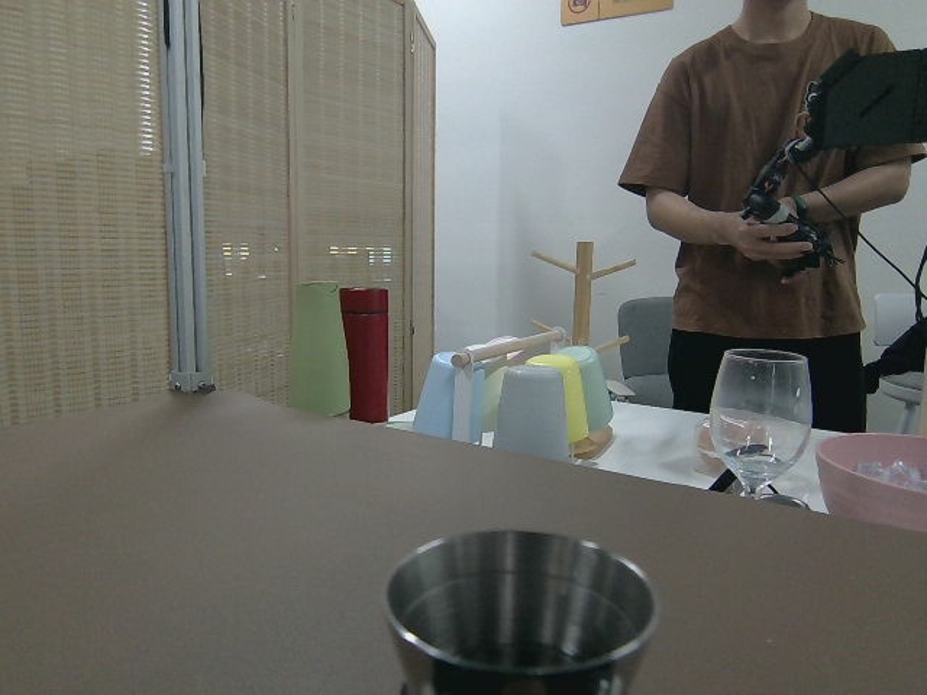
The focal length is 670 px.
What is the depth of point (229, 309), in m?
1.441
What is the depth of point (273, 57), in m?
1.491
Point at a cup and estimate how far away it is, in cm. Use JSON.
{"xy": [494, 611], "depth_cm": 23.1}
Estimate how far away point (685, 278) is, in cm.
141.6
